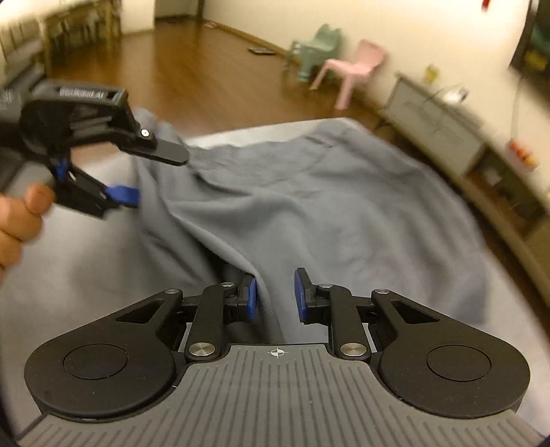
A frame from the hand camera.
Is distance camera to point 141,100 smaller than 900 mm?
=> nope
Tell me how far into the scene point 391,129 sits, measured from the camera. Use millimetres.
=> 1560 mm
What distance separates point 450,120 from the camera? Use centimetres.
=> 103.2 cm
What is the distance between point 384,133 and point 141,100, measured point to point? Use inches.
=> 65.1 in
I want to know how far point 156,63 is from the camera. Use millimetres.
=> 1841 mm
